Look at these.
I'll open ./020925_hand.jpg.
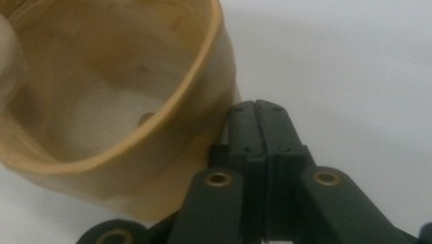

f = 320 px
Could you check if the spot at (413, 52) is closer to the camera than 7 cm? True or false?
False
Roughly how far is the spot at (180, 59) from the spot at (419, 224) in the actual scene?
11.3 cm
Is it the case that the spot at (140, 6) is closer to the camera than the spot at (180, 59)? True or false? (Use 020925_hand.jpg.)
True
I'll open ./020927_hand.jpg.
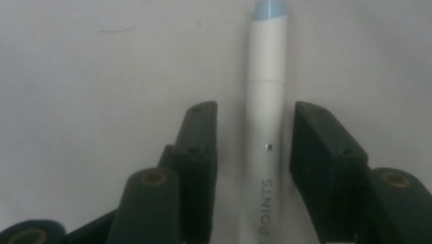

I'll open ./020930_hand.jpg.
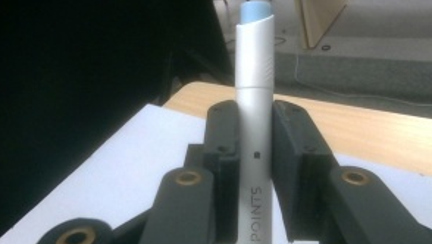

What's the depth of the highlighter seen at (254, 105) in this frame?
8.6 cm
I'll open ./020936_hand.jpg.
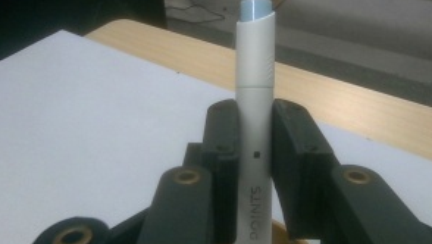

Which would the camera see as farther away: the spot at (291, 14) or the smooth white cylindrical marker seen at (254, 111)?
The spot at (291, 14)
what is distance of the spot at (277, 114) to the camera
8.7 cm
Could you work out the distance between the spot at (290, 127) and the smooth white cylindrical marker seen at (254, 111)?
1.2 cm
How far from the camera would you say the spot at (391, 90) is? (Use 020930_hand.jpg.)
132.0 cm
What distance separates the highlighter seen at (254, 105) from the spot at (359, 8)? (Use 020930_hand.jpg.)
213.6 cm
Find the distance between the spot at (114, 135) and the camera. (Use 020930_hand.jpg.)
49.1 cm
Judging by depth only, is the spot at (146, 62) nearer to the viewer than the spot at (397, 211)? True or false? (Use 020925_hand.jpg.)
False
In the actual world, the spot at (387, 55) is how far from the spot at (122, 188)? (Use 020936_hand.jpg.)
162.5 cm
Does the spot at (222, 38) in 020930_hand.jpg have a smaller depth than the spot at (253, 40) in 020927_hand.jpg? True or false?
False
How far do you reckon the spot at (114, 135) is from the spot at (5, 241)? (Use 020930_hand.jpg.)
18.4 cm
